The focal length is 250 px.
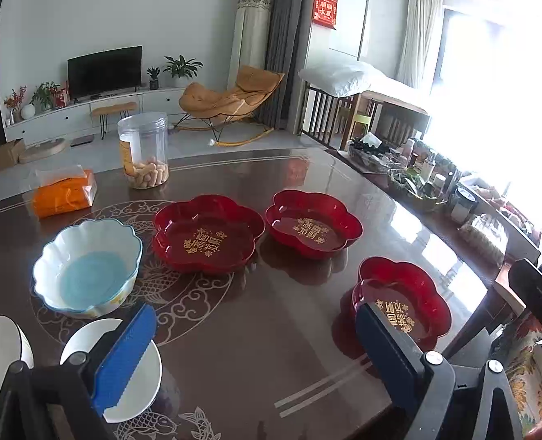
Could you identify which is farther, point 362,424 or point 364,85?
point 364,85

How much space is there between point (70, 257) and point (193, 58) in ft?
9.349

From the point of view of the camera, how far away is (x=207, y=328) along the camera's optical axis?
0.286 meters

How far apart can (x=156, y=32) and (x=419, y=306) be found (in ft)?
10.210

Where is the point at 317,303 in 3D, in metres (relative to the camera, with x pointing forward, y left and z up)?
(0.344, -0.067, -0.119)

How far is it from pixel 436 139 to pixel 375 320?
10.973ft

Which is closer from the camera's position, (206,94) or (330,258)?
(330,258)

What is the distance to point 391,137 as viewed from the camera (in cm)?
299.3

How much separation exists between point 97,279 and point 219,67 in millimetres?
2962

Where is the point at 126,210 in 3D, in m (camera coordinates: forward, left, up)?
(0.446, 0.288, 0.022)

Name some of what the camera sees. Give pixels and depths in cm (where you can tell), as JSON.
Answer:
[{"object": "clear plastic jar", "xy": [143, 150]}, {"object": "largest red plate", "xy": [208, 233], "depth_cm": 41.9}, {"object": "dark patterned table", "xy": [251, 382], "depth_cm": 23.8}, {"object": "scalloped blue-and-white bowl", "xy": [87, 266], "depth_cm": 30.8}, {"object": "orange tissue pack", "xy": [64, 193], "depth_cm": 39.3}]

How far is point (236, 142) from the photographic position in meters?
2.103

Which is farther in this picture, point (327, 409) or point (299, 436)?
point (327, 409)

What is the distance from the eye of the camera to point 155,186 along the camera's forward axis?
1.727 feet

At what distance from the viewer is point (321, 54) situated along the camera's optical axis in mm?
2143

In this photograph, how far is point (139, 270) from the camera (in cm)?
33.8

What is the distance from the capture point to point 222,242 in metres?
0.407

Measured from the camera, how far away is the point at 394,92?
6.230ft
